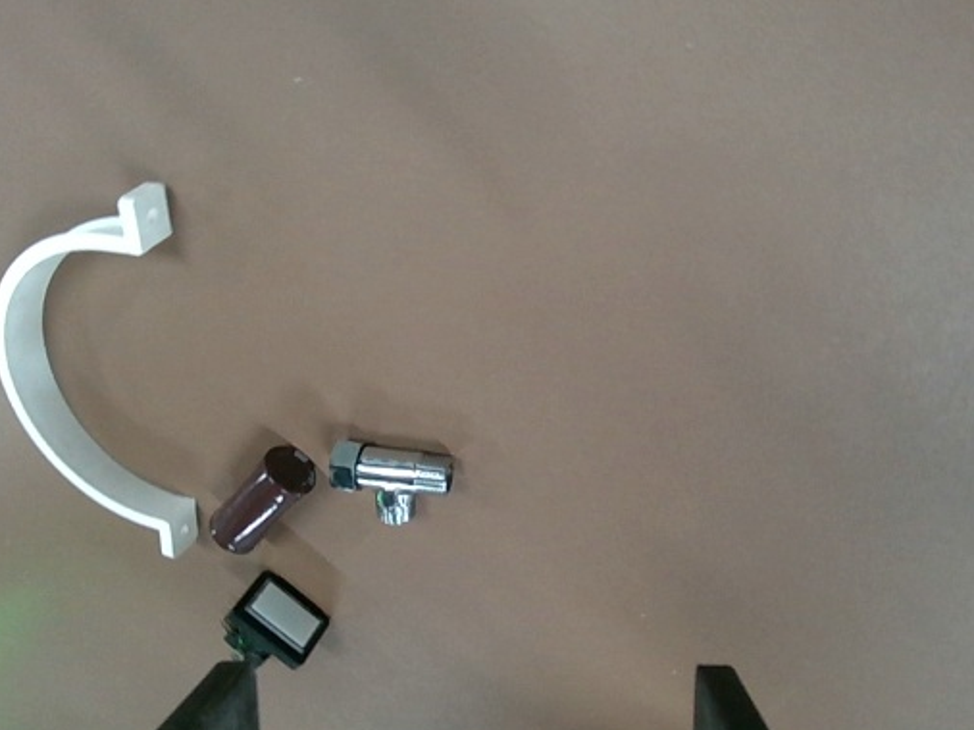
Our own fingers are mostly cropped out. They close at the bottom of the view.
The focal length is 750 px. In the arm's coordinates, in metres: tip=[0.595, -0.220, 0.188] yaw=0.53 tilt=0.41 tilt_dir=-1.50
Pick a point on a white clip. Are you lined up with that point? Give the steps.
White clip: at (141, 224)
Going straight down, the gripper lands at: (578, 373)
Offset right in the picture ≈ -0.187 m
Offset up in the picture ≈ 0.068 m
Picture right, in the arm's axes = (cos(yaw), sin(yaw)) = (cos(0.53), sin(0.53)) = (0.863, 0.506)
Picture up, in the arm's axes = (-sin(yaw), cos(yaw)) = (-0.506, 0.863)
Move = offset right × picture right + offset up × picture up = -0.187 × (0.863, 0.506) + 0.068 × (-0.506, 0.863) = (-0.196, -0.036) m
Target = tip + move = (0.595, -0.220) + (-0.196, -0.036) = (0.399, -0.256) m
Length of the move = √((-0.196)² + (-0.036)²) = 0.199 m
Lined up (within 0.02 m)? 0.199 ≥ 0.02, so no
